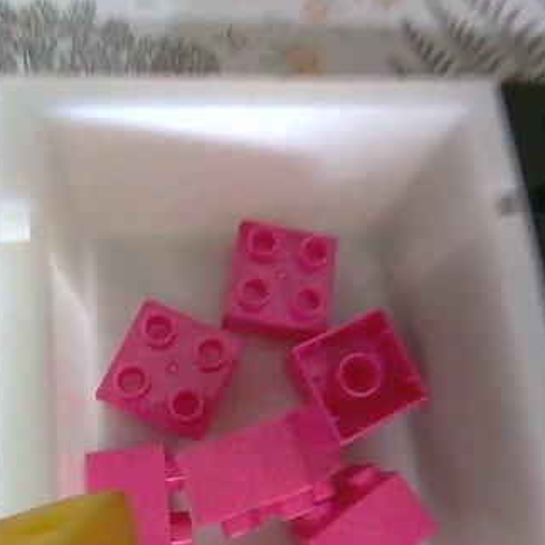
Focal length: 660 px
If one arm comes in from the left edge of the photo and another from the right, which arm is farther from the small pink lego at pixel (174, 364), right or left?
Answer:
Right.
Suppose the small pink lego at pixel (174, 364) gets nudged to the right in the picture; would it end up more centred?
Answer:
Yes.
